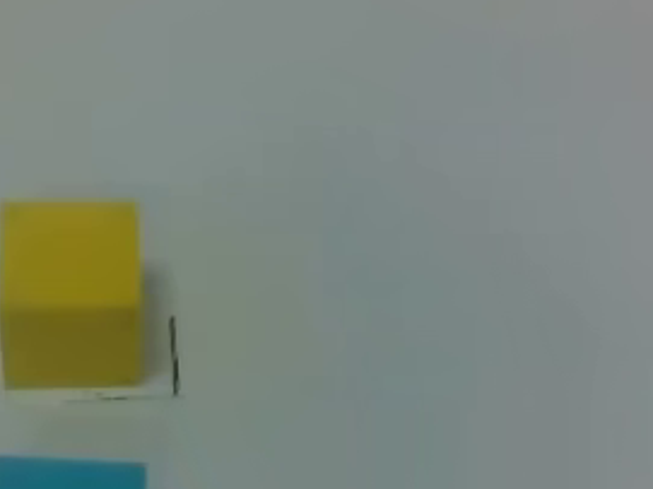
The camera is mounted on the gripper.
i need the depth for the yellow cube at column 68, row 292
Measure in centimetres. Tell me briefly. The camera is 40.9 centimetres from the yellow cube at column 68, row 292.
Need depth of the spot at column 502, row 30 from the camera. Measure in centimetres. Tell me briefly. Looks like 58.1 centimetres.
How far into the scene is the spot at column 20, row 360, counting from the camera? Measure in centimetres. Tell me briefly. 42.3 centimetres or so.
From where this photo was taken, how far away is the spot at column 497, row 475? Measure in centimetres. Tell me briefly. Its depth is about 43.7 centimetres.
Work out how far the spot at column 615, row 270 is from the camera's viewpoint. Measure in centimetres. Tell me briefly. It's 50.2 centimetres away.
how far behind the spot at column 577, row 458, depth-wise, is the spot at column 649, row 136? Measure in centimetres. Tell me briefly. About 10.5 centimetres further away.
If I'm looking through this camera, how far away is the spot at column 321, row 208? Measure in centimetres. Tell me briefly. It's 50.3 centimetres away.
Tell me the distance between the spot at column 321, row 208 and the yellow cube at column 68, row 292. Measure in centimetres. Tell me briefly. That's roughly 12.1 centimetres.
